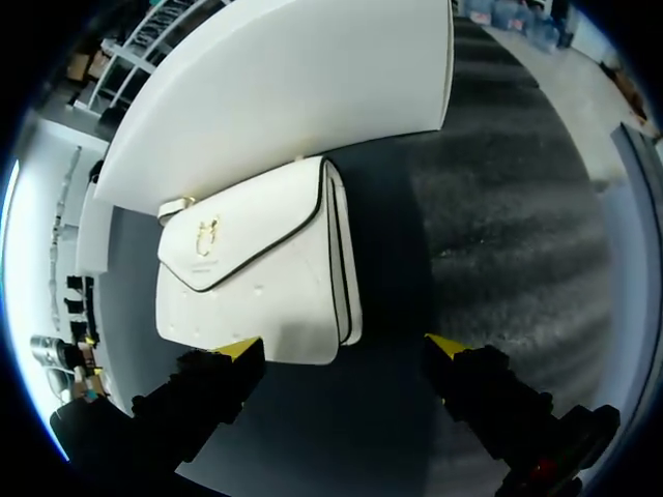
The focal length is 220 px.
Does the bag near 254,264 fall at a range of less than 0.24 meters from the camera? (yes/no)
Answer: Yes.
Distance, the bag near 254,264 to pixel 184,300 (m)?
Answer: Roughly 0.087 meters in a straight line.
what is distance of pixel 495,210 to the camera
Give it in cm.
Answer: About 14.0 centimeters from the camera.
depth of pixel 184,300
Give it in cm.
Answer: 14.9 centimeters.
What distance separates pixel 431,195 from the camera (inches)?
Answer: About 6.2 inches from the camera.
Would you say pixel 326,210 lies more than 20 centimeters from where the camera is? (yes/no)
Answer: No.
